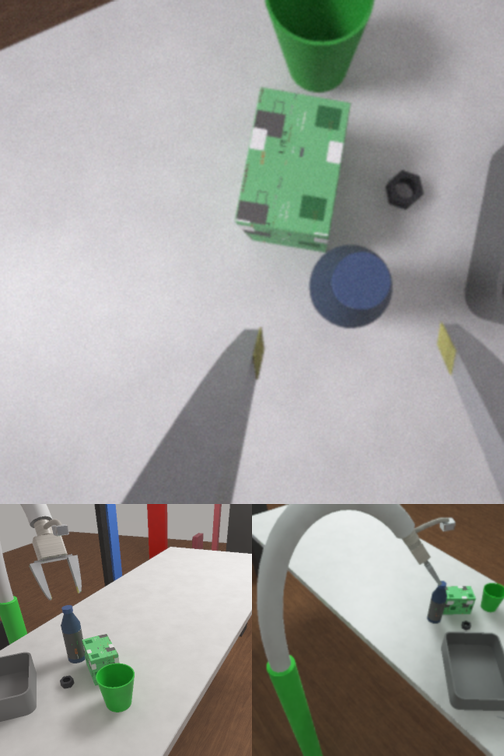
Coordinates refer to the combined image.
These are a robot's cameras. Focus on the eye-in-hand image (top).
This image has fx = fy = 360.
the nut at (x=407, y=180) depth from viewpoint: 14 inches
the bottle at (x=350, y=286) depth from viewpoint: 7 inches
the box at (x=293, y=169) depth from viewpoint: 11 inches
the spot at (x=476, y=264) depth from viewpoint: 12 inches
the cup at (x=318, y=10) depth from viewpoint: 14 inches
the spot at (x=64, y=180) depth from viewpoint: 16 inches
